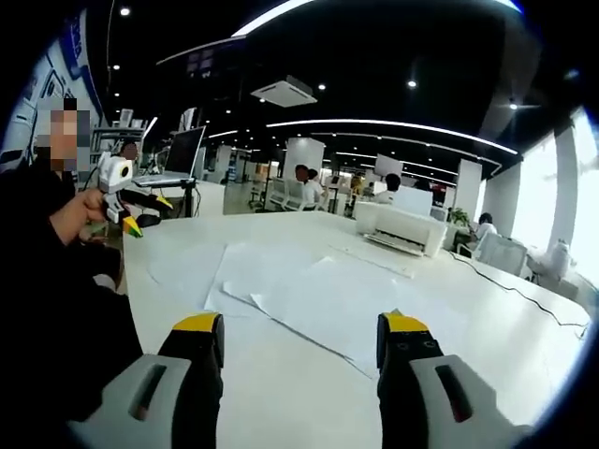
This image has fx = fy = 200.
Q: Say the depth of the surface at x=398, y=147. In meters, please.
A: 4.876
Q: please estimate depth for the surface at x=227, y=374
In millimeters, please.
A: 157
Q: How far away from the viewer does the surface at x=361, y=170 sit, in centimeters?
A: 488.2
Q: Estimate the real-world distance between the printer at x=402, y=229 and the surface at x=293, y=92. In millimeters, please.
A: 3169
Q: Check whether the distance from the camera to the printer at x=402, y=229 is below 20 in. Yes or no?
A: No
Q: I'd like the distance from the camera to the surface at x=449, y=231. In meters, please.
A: 2.613
